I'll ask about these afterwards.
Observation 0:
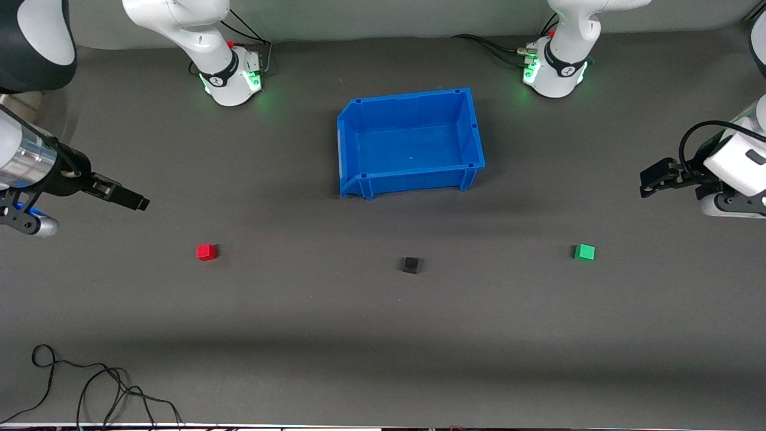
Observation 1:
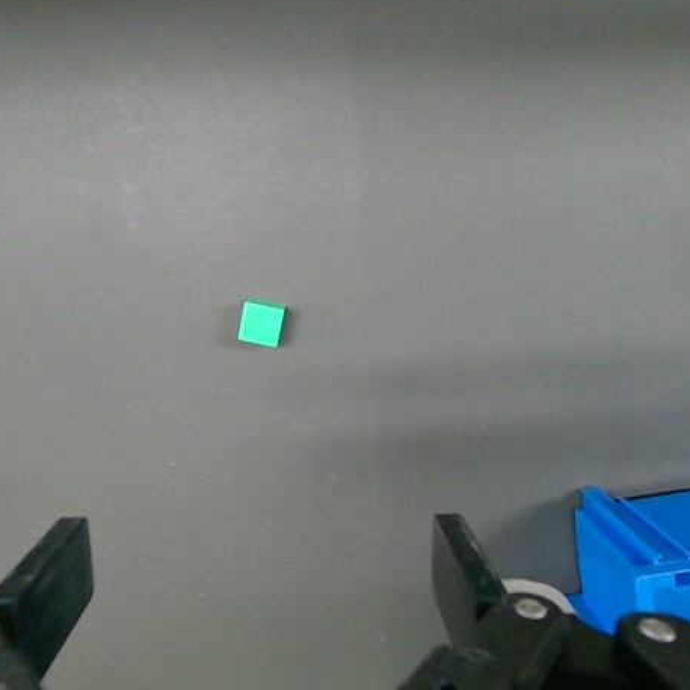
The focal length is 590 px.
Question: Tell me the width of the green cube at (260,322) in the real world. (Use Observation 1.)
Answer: ~1.6 inches

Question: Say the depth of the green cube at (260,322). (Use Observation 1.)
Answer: ~20.8 inches

